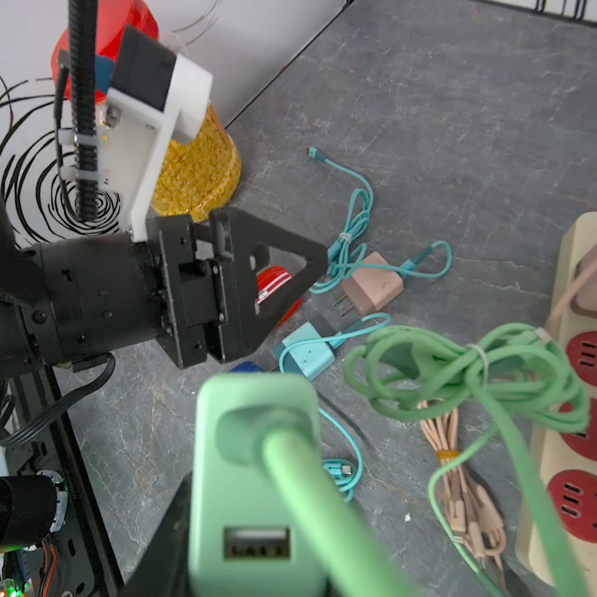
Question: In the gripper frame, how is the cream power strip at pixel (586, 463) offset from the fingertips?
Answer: 21.0 centimeters right, 9.6 centimeters down, 8.6 centimeters forward.

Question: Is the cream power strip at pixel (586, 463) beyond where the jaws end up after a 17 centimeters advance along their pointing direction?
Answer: No.

